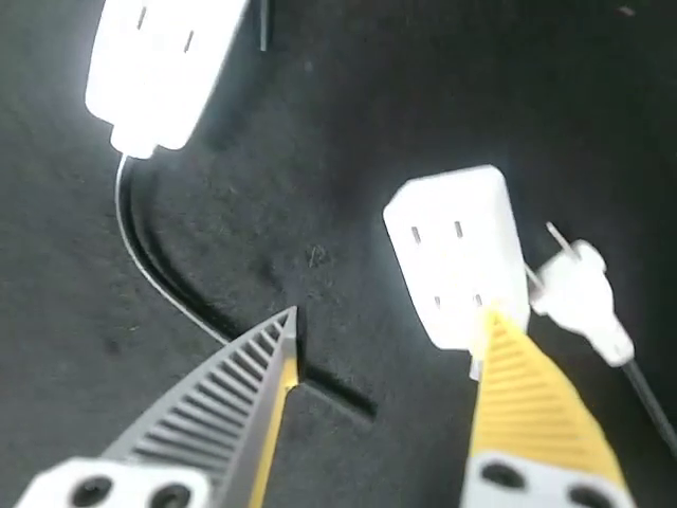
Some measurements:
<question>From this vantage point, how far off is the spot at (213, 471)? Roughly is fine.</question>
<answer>It's about 0.08m away.</answer>
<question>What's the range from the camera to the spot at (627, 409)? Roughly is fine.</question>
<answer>The camera is 0.16m from the spot at (627, 409).</answer>
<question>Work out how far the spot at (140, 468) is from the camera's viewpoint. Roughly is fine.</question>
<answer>About 0.07m from the camera.</answer>
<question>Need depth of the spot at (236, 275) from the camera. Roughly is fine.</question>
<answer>Estimated at 0.16m.</answer>
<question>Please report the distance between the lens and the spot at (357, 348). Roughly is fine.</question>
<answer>Somewhere near 0.16m.</answer>
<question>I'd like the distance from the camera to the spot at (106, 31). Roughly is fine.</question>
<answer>It's 0.12m away.</answer>
